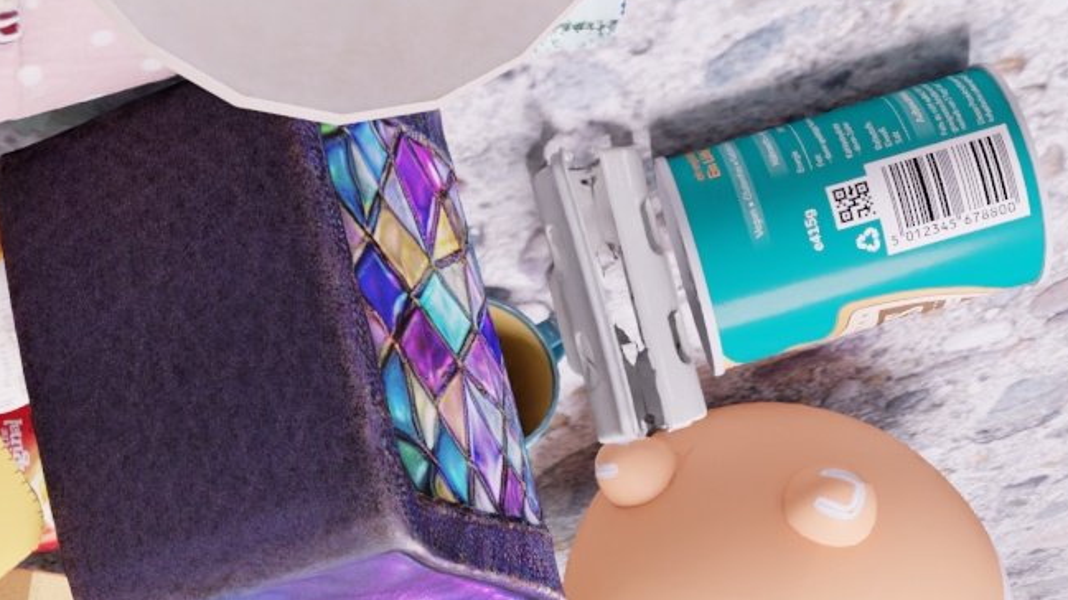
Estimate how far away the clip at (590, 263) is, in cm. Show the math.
Edge pixels: (562, 152), (634, 441)
Actual size ≈ 13.2 cm
Size in pixels = √((634 − 562)² + (441 − 152)²) = 298 px
Focal length ≈ 1510 px
Distance = focal length × actual size ÷ size in pixels = 1510 × 13.2 ÷ 298 = 66.9 cm
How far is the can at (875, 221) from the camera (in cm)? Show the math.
Edge pixels: (682, 269), (1033, 166)
Actual size ≈ 16.0 cm
Size in pixels = √((1033 − 682)² + (269 − 166)²) = 366 px
Distance = focal length × actual size ÷ size in pixels = 1510 × 16.0 ÷ 366 = 66.0 cm
